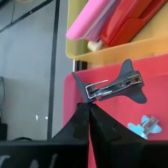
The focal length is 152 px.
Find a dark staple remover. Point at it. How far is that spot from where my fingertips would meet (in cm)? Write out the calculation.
Where the fingertips would meet: pixel (89, 111), depth ≈ 11.0 cm
Dark staple remover: pixel (114, 87), depth ≈ 11.6 cm
Ahead = object depth - fingertip depth = 11.6 - 11.0 = 0.6 cm
Right of the fingertips ≈ 2.0 cm
Down from the fingertips ≈ -1.8 cm
Straight-line distance = √(ahead² + right² + down²) = √(0.6² + 2.0² + (-1.8)²) = 2.8 cm
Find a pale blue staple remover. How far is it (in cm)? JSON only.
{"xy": [144, 126], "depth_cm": 21.6}
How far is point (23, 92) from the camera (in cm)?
204.6
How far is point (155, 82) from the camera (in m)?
0.236
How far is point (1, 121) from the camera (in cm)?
228.8
